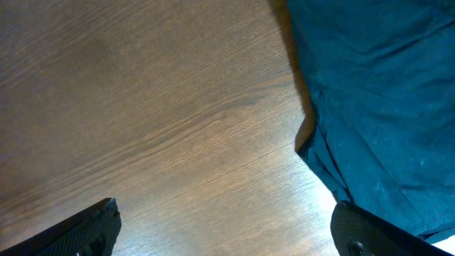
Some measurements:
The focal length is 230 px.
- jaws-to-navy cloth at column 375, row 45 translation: right 172 mm / up 47 mm / forward 209 mm
